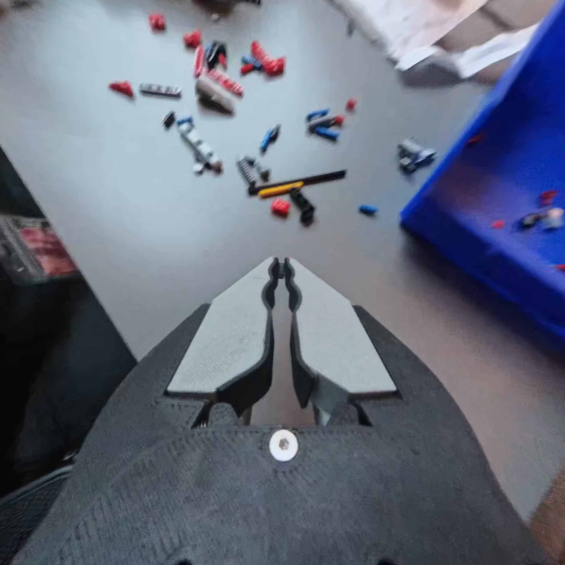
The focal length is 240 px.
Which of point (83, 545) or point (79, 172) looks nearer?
point (83, 545)

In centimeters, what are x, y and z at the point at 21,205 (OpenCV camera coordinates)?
(-23.9, -7.1, 21.7)

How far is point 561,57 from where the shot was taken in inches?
10.12

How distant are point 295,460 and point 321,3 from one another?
461 millimetres

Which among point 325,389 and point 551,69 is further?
point 551,69

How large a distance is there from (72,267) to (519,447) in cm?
41.4

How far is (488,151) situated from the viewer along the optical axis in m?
0.250

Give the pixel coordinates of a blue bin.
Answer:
[501, 171]

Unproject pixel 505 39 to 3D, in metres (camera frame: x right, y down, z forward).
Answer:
(0.262, -0.285, 0.278)

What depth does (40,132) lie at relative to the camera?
20.5cm

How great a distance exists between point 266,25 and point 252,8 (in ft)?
0.107

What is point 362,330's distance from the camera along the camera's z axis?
0.276 ft

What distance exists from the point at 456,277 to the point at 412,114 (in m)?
0.185

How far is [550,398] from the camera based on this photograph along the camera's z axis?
0.183 meters

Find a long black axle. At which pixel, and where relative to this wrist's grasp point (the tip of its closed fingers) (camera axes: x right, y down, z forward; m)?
(321, 179), offset (0.037, -0.082, 0.068)

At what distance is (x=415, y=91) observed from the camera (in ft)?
0.879

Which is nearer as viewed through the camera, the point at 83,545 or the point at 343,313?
the point at 83,545

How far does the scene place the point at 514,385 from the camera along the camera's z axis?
0.601ft

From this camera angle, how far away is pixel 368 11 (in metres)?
0.282
